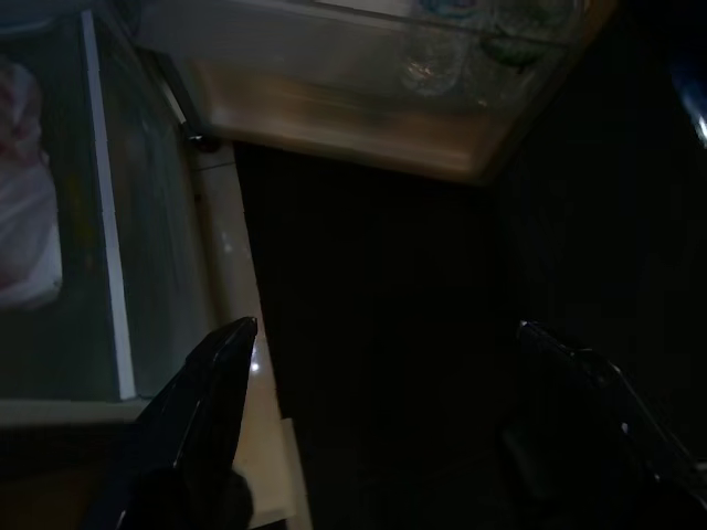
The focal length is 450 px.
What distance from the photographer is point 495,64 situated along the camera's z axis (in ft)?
1.319

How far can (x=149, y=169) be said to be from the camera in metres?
0.613

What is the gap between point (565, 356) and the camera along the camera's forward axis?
9.0 cm

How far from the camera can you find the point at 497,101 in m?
0.439

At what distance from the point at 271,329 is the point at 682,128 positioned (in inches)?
33.92

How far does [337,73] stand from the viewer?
462 mm

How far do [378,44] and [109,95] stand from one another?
310 millimetres

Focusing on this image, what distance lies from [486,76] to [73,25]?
0.468 m

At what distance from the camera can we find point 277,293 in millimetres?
732

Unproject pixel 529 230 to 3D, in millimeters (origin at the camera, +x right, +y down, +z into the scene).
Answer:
(293, -56, 773)

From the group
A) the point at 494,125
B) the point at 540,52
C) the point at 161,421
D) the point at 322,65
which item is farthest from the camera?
the point at 494,125

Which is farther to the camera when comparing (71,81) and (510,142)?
(510,142)

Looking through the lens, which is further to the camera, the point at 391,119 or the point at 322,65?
the point at 391,119

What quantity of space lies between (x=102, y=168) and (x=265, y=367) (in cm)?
36.8

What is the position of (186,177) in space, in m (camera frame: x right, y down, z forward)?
(-0.287, -0.143, 0.751)

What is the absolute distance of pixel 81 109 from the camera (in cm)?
47.4

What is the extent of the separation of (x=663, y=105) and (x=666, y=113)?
0.018 meters

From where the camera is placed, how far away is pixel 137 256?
472mm

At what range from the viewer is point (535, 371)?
0.102 m

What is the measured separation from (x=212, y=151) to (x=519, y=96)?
1.864ft

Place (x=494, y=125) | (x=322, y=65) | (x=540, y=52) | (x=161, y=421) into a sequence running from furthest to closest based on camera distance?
(x=494, y=125), (x=322, y=65), (x=540, y=52), (x=161, y=421)

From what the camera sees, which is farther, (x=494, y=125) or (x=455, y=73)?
(x=494, y=125)

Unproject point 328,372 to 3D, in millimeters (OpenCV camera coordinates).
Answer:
(-45, 167, 687)
